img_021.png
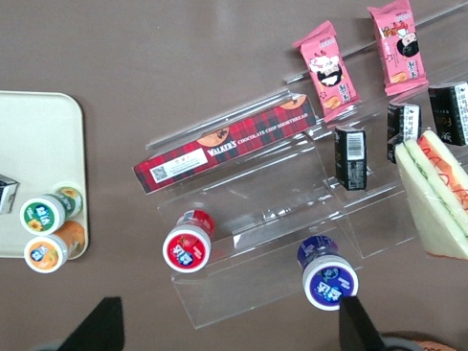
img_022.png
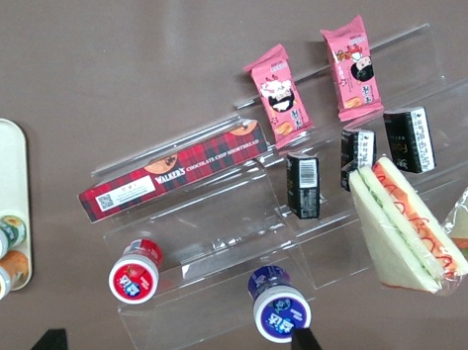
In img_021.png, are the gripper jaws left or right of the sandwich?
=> left
